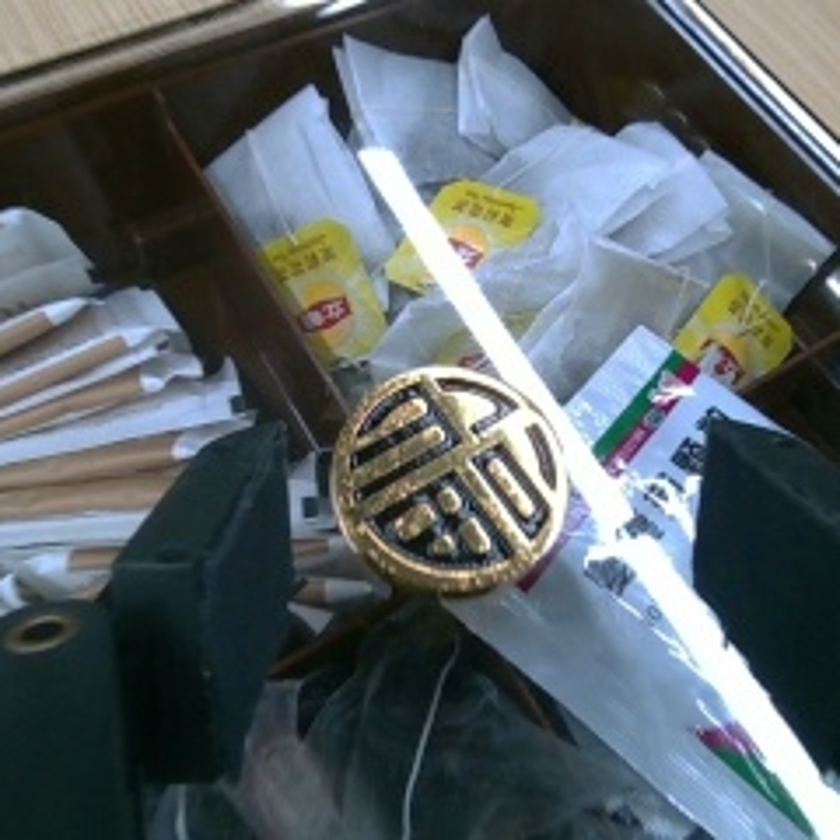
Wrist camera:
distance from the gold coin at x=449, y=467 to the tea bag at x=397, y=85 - 11cm
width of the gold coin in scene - 4cm
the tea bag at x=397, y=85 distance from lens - 19cm
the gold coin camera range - 13cm
